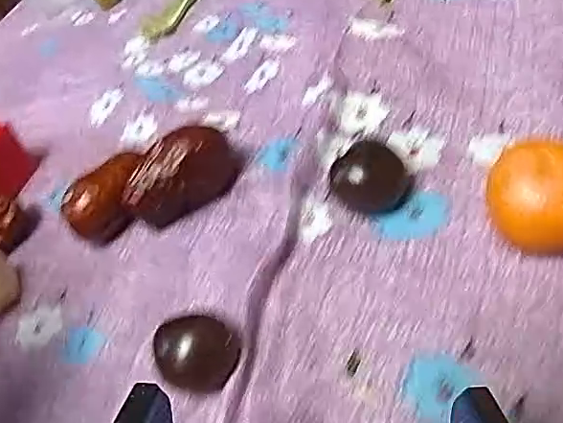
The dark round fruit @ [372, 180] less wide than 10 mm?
nope
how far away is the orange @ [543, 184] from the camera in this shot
It's 6.3 in away.
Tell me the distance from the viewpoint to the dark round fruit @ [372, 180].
It's roughly 7.9 in from the lens.
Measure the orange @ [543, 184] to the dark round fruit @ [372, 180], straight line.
Just about 2.4 in.
